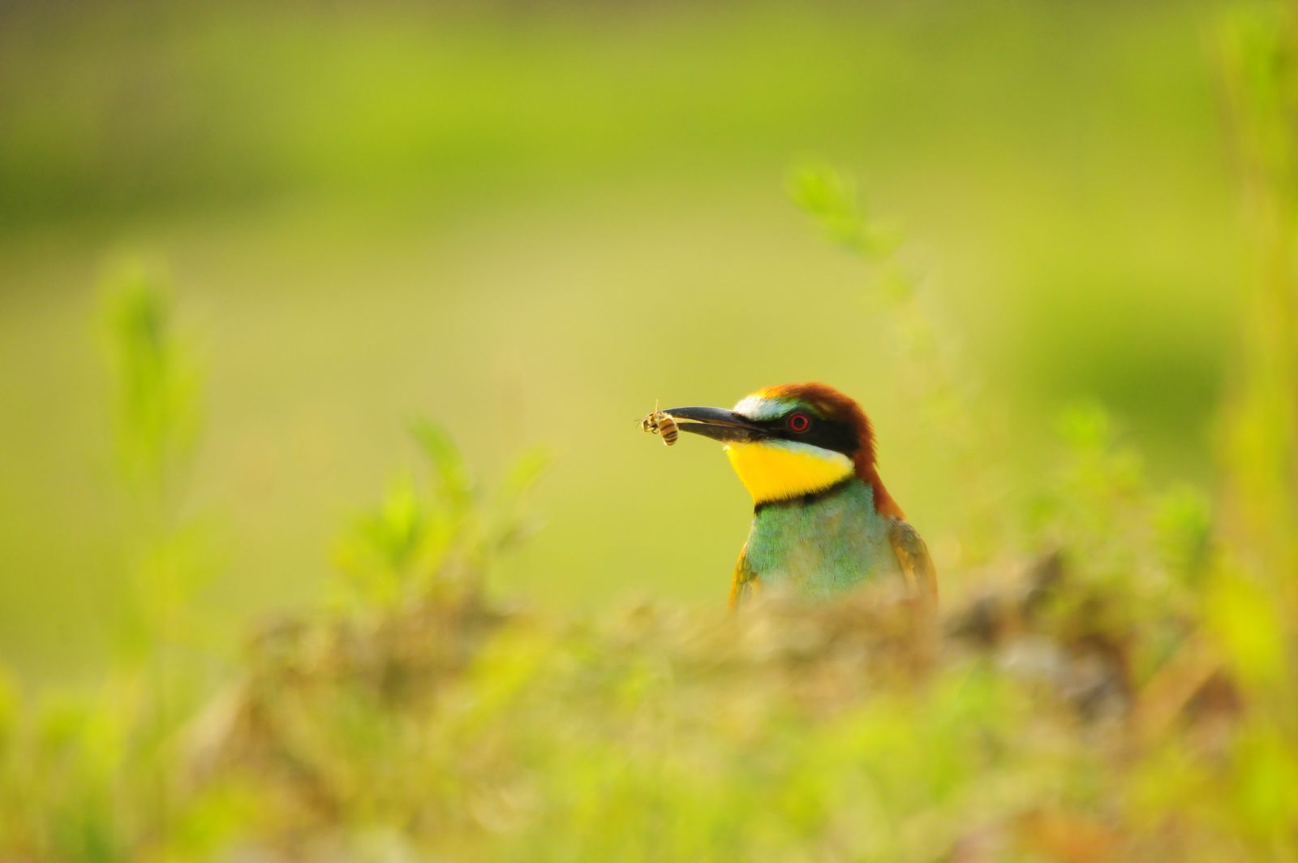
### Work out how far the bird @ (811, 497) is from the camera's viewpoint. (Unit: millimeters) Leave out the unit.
679

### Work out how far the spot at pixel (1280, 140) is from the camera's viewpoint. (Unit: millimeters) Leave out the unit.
405

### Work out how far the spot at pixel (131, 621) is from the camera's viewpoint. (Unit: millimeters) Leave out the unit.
492

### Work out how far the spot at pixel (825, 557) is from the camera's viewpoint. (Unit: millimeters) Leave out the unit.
667

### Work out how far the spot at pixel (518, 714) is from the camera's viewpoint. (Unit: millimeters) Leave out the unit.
516

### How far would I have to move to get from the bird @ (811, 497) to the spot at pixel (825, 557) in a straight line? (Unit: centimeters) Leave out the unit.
2.3

